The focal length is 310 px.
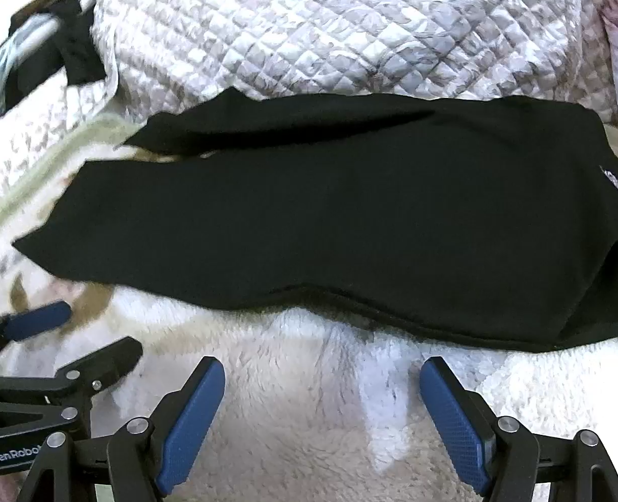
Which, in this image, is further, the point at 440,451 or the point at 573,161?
the point at 573,161

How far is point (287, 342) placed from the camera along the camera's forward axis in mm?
133

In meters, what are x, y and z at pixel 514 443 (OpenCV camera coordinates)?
(0.052, 0.047, 0.054)

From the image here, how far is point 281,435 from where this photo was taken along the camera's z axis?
0.333ft

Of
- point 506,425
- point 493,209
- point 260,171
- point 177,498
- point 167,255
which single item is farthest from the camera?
point 260,171

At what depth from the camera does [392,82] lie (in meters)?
0.37

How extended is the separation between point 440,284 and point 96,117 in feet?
1.92

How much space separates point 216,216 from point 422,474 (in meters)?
0.19

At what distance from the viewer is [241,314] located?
14.8 cm

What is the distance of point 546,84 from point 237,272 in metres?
0.47

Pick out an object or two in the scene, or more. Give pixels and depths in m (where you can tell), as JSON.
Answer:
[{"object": "small white printed logo", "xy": [613, 179]}, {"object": "black fabric pants", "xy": [348, 216], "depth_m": 0.173}, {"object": "dark crumpled garments", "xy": [44, 60]}]

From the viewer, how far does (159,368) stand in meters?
0.13

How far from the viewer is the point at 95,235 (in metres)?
0.23

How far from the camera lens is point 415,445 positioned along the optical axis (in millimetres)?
91

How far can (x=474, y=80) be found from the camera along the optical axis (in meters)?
0.34

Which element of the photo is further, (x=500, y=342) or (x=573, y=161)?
(x=573, y=161)

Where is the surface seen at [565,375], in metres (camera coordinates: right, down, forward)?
(0.108, 0.049, 0.089)

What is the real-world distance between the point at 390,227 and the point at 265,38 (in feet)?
1.27
